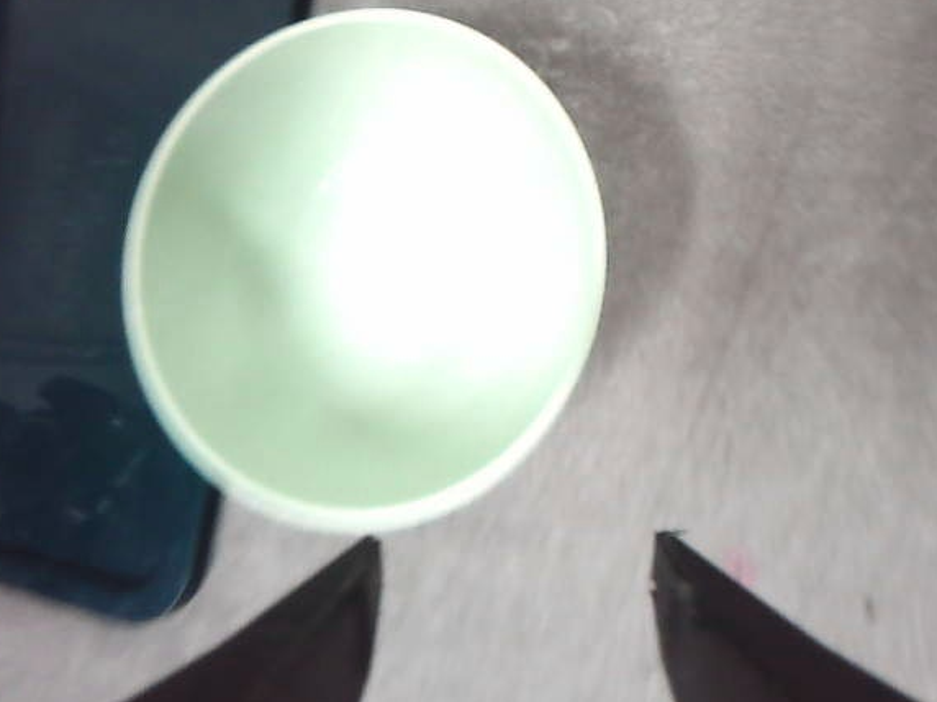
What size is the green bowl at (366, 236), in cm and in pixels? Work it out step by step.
Physical size ≈ 13.9 cm
Edge pixels: (247, 501), (480, 34)
Apparent size = √((480 − 247)² + (501 − 34)²) = 522 px
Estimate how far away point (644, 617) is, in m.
0.23
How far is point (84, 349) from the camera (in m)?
0.27
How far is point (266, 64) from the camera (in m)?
0.21
